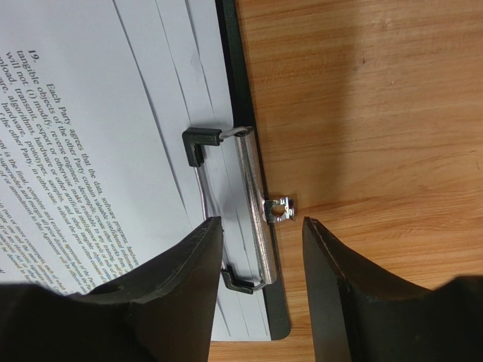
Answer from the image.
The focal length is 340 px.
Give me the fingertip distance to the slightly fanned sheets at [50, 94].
100 millimetres
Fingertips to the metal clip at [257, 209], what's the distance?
9 millimetres
